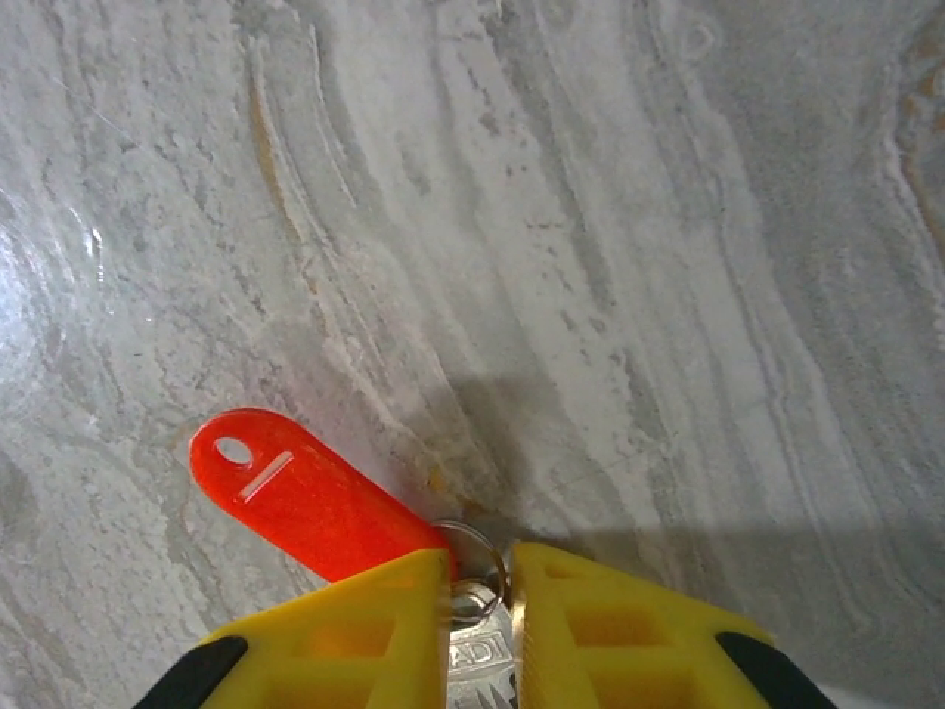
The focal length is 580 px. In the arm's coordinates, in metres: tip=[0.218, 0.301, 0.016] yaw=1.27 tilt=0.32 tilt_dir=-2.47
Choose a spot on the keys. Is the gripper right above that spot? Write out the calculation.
Keys: pixel (318, 502)
Spot straight below the gripper: (483, 568)
Offset right in the image: about -0.025 m
Offset up in the image: about 0.013 m
Image right, in the arm's axes = (cos(yaw), sin(yaw)) = (cos(1.27), sin(1.27)) = (0.296, 0.955)
Image up, in the arm's axes = (-sin(yaw), cos(yaw)) = (-0.955, 0.296)
Move = offset right * image right + offset up * image up = -0.025 * (0.296, 0.955) + 0.013 * (-0.955, 0.296) = (-0.020, -0.020) m
New position = tip + move = (0.218, 0.301) + (-0.020, -0.020) = (0.198, 0.281) m
Length of the move = sqrt((-0.020)^2 + (-0.020)^2) = 0.028 m
Lined up (within 0.02 m)? 0.028 >= 0.02, so no
